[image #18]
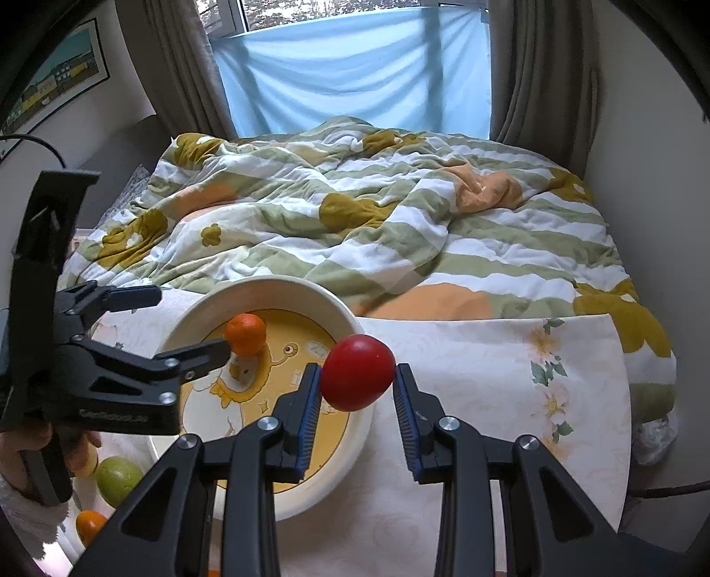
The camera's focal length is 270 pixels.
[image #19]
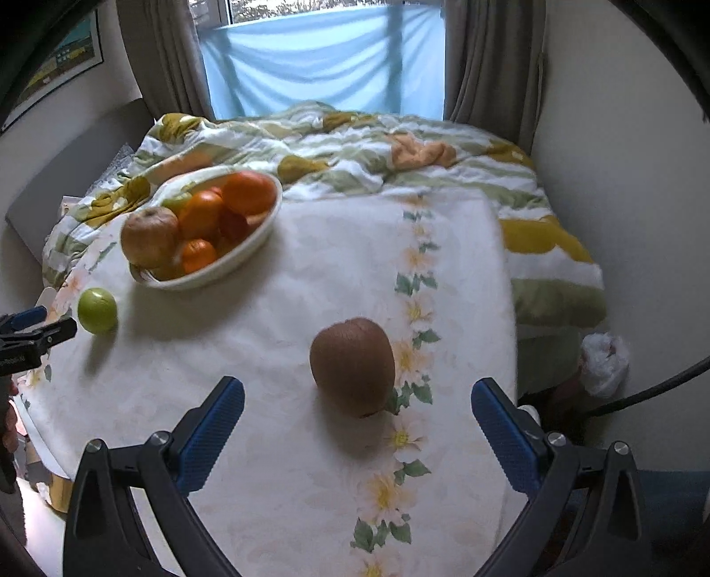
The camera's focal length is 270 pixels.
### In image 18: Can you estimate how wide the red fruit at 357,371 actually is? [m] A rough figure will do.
0.03 m.

